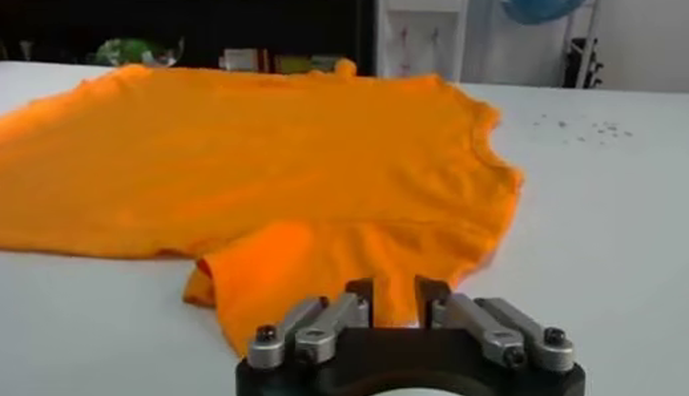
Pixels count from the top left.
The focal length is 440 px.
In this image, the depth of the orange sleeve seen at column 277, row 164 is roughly 41.3 centimeters.
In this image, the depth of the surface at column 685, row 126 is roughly 48.4 centimeters.
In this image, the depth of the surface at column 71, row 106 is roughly 54.7 centimeters.
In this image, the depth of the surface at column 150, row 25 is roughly 194.0 centimeters.
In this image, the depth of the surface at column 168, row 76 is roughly 65.8 centimeters.
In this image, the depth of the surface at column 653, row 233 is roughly 30.8 centimeters.
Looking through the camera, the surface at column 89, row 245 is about 31.2 centimeters away.
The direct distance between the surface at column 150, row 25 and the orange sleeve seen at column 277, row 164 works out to 185.5 centimeters.
